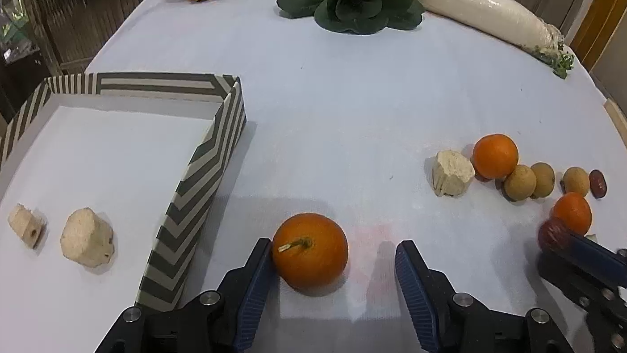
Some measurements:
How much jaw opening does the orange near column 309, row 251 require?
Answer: 1.2 inches
